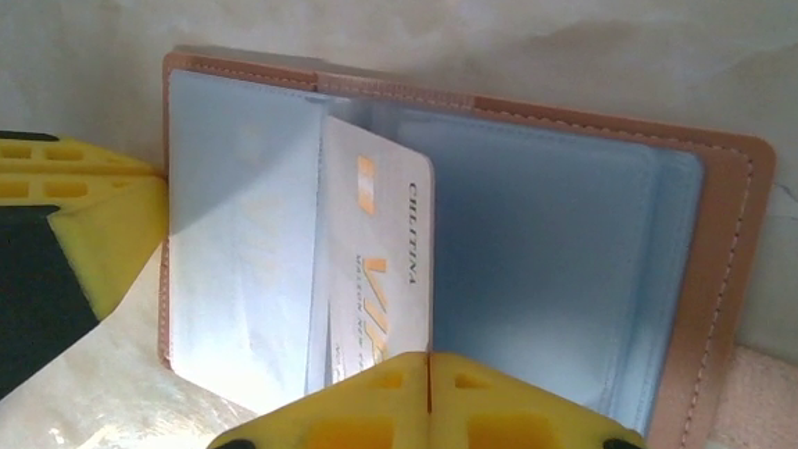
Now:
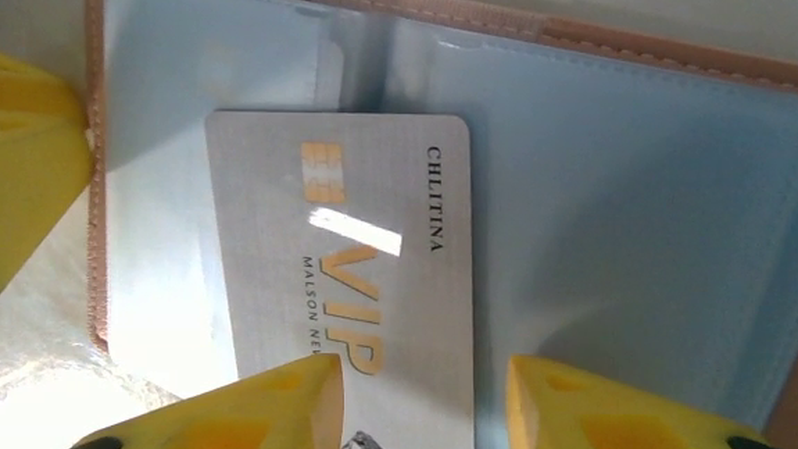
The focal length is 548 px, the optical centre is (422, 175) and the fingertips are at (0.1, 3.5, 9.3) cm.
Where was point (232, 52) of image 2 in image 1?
[262, 131]
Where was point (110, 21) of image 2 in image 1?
[175, 114]
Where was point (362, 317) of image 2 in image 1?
[379, 322]
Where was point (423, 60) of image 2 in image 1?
[394, 130]
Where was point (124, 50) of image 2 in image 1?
[184, 135]
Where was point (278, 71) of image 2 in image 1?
[294, 143]
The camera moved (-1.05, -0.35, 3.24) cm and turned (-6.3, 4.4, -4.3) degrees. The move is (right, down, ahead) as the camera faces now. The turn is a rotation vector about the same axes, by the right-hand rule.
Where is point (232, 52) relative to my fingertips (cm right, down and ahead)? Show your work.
In image 1: (262, 131)
Lens distortion: too large to triangulate
Depth by eye ~ 10.4 cm
Right of the camera = (x - centre x) * depth / focal length = (232 - 422) * 10.4 / 548 = -3.6 cm
Down from the camera = (y - centre y) * depth / focal length = (52 - 175) * 10.4 / 548 = -2.3 cm
From the fingertips = (right, down, depth) - fingertips = (-3.6, -2.3, 10.4) - (0.1, 3.5, 9.3) = (-3.7, -5.8, 1.1) cm
Between the fingers? no
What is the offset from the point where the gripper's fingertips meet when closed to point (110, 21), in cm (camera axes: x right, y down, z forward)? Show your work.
In image 1: (175, 114)
Lens distortion: too large to triangulate
Depth by eye ~ 11.8 cm
Right of the camera = (x - centre x) * depth / focal length = (110 - 422) * 11.8 / 548 = -6.7 cm
Down from the camera = (y - centre y) * depth / focal length = (21 - 175) * 11.8 / 548 = -3.3 cm
From the fingertips = (right, down, depth) - fingertips = (-6.7, -3.3, 11.8) - (0.1, 3.5, 9.3) = (-6.8, -6.8, 2.5) cm
Between the fingers? no
